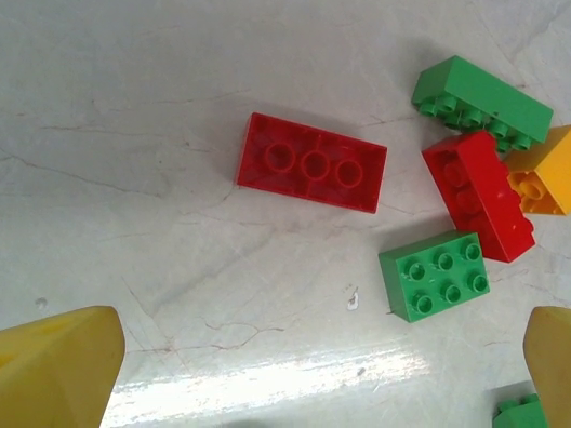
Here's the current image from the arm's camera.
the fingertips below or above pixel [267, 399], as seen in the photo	above
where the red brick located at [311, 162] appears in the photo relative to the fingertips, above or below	above
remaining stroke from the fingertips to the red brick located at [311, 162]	0.103 meters
